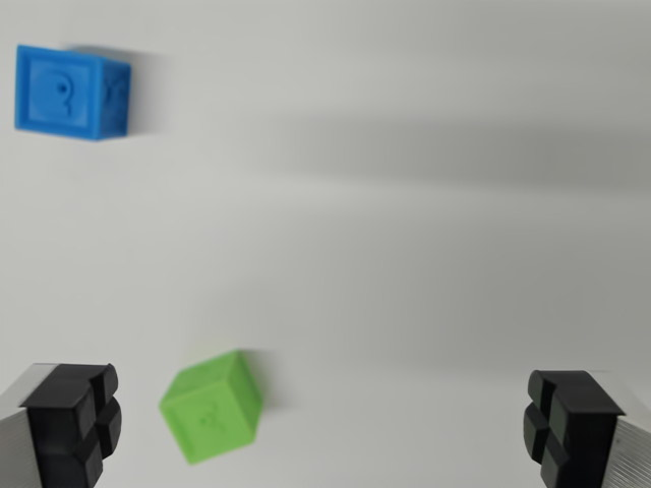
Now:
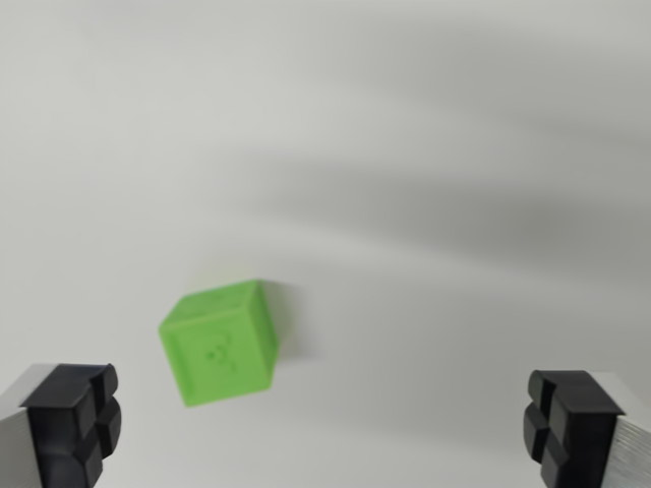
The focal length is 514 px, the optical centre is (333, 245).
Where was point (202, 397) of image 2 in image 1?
[201, 455]
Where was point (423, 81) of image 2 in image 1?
[347, 178]
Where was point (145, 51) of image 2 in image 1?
[125, 185]
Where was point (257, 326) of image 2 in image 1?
[238, 392]
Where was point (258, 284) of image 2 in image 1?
[238, 353]
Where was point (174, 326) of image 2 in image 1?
[171, 402]
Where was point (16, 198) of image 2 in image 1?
[38, 310]
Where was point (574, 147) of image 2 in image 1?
[477, 213]
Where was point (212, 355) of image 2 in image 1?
[204, 421]
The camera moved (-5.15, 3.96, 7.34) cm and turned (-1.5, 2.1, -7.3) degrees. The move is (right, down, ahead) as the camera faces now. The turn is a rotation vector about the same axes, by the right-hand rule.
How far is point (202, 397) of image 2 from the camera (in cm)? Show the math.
Same point in image 1: (201, 455)
Lens distortion: small
Without the rotation = (201, 455) rotated by (1.5, -2.1, 7.3) degrees = (157, 422)
Shift in x = 157 - 202 = -45 px
Pixels from centre = 157 - 333 = -176 px
Depth = (focal length × move right - pixels from centre × move ahead) / shift = (514 × (-5.15) - (-176) × 7.34) / (-45) = (-2647.1 - (-1291.84)) / (-45) = -1355.26 / (-45) = 30.1 cm
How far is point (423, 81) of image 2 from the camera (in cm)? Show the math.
Same point in image 1: (347, 178)
Lens distortion: small
Without the rotation = (347, 178) rotated by (1.5, -2.1, 7.3) degrees = (338, 165)
Shift in x = 338 - 423 = -85 px
Pixels from centre = 338 - 333 = 5 px
Depth = (focal length × move right - pixels from centre × move ahead) / shift = (514 × (-5.15) - 5 × 7.34) / (-85) = (-2647.1 - 36.7) / (-85) = -2683.8 / (-85) = 31.6 cm
